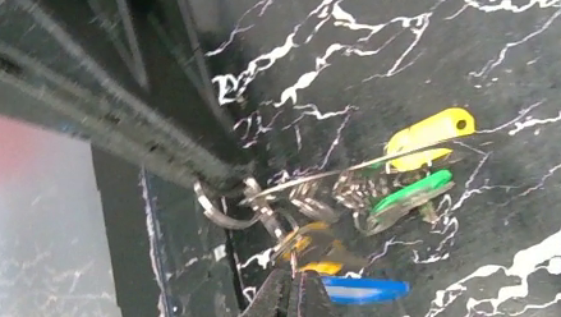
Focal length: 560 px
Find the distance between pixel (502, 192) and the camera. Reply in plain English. Pixel (502, 192) sits about 10.5 inches away.
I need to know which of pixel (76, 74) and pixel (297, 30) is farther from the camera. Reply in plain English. Pixel (297, 30), by depth.
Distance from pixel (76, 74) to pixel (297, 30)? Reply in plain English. Roughly 9.7 inches.
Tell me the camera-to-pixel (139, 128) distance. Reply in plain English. Roughly 6.2 inches from the viewpoint.
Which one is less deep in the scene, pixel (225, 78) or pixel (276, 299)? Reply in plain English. Should be pixel (276, 299).
